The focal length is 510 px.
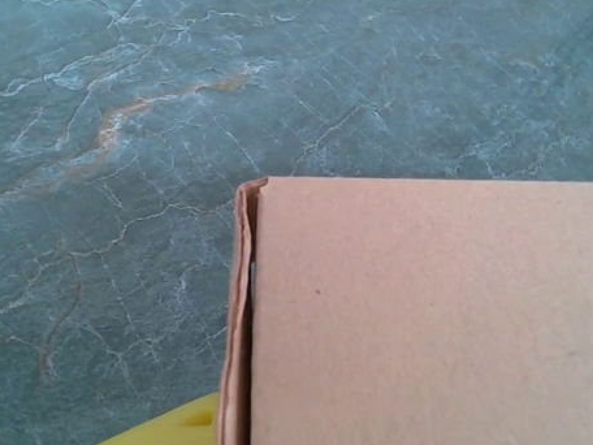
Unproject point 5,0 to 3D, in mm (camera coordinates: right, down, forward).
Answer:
(-115, -88, 192)

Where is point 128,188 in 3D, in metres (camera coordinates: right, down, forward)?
(-0.057, -0.012, 0.168)

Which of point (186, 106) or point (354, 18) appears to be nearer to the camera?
point (186, 106)

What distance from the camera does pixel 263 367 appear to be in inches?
1.91

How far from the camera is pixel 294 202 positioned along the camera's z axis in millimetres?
62

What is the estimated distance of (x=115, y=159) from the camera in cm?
17.3

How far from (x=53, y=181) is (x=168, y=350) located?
0.066 meters

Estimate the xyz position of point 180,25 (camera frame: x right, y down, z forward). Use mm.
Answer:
(-52, -89, 227)

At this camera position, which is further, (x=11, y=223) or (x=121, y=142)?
(x=121, y=142)

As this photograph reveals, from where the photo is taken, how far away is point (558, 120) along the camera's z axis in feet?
1.051

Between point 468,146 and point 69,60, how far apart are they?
19.1 centimetres

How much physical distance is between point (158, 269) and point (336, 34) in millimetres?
177

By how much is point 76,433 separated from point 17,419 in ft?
0.048

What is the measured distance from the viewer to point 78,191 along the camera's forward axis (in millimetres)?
160

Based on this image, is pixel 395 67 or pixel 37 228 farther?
pixel 395 67

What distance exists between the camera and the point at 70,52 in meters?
0.192

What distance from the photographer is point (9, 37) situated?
0.601ft

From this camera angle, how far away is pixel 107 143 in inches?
6.88

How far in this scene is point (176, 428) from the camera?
2.93 inches

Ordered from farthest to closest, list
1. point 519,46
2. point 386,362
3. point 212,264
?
point 519,46 → point 212,264 → point 386,362

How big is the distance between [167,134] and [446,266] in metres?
0.151

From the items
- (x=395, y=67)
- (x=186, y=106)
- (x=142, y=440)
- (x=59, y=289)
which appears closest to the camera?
(x=142, y=440)

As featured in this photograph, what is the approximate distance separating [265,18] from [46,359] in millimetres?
195
